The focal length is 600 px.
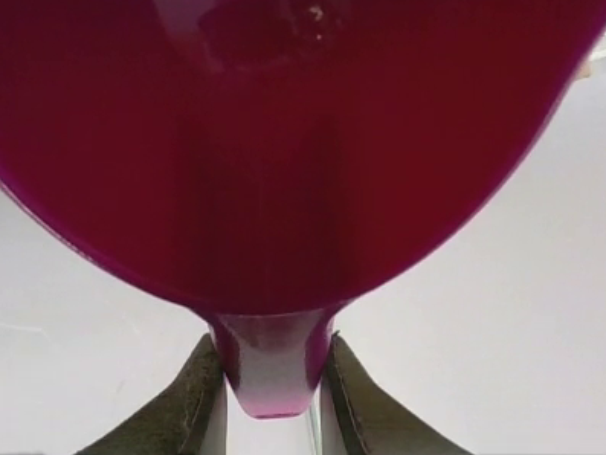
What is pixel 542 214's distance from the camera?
43.7 centimetres

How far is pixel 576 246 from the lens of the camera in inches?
16.44

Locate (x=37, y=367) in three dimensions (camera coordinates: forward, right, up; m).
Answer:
(0.552, -0.253, -0.133)

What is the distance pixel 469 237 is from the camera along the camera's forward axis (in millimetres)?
498

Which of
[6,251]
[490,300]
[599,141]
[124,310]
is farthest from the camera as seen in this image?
[124,310]

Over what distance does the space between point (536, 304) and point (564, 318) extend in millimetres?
24

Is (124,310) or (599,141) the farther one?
(124,310)

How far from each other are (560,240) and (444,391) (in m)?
0.189

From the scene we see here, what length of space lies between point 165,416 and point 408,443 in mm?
37

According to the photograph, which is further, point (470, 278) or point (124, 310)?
point (124, 310)

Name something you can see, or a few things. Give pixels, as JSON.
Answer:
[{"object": "magenta scoop", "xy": [270, 124]}]

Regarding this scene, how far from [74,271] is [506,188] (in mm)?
402

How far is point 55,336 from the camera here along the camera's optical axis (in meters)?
0.562

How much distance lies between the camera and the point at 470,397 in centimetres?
51.5

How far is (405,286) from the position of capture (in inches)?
22.46

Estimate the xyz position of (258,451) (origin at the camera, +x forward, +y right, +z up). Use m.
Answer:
(0.662, -0.050, -0.254)

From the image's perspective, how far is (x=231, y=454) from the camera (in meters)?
0.644

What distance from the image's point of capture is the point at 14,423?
0.537 metres
